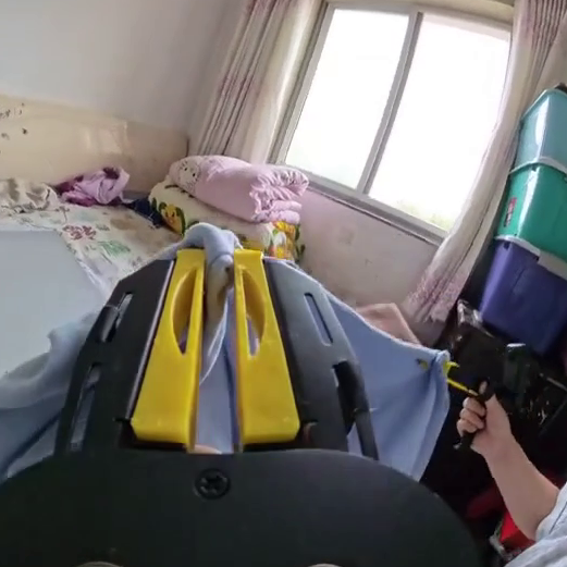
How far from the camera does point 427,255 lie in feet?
5.144

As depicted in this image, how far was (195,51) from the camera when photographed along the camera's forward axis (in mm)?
1840

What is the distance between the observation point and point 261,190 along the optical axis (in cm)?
136.3

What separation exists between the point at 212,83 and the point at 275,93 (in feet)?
2.004

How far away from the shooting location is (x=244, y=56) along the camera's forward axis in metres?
1.789

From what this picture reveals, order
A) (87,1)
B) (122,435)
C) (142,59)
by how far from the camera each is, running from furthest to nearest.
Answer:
(142,59) > (87,1) > (122,435)

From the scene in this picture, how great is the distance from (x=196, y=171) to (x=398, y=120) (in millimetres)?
1295

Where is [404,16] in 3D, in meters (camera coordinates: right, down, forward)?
(0.944, -1.741, 1.527)

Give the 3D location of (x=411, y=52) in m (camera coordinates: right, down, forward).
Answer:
(0.919, -1.427, 1.562)

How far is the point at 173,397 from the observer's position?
0.067 m

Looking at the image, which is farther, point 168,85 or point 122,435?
point 168,85

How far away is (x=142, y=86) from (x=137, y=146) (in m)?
0.438

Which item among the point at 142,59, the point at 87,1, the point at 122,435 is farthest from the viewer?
the point at 142,59

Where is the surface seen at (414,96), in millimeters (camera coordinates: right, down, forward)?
(877, -1120, 1629)

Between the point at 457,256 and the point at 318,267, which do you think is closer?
the point at 457,256

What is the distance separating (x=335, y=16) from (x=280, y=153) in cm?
119.1

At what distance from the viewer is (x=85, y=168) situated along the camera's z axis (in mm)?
1550

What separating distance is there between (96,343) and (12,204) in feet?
5.170

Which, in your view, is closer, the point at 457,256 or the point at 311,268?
the point at 457,256

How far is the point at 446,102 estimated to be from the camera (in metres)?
1.544

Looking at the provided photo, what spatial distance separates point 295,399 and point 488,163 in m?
1.662

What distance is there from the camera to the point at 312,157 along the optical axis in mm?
2040

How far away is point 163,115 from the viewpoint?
1936 mm
